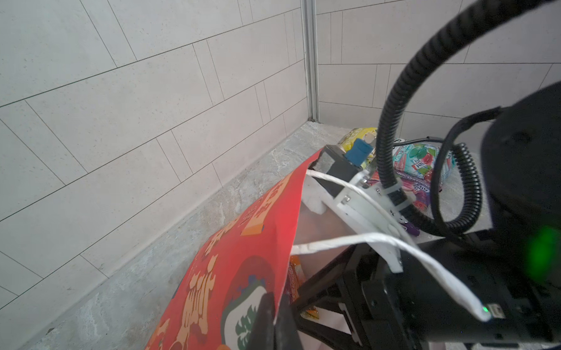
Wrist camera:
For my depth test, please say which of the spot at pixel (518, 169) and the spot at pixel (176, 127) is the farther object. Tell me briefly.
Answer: The spot at pixel (176, 127) is the farther one.
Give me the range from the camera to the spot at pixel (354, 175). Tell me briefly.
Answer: It's 166 mm away.
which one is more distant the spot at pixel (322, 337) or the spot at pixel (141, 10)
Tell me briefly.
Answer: The spot at pixel (141, 10) is more distant.
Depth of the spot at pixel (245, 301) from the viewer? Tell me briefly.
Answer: Roughly 99 mm from the viewpoint.
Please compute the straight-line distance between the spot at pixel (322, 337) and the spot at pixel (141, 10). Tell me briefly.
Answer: It comes to 543 mm.
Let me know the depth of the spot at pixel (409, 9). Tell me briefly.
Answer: It's about 545 mm away.
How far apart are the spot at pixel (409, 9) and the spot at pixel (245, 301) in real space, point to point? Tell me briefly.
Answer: It comes to 708 mm.
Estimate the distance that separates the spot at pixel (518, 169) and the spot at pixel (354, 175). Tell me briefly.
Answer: Estimated: 90 mm.
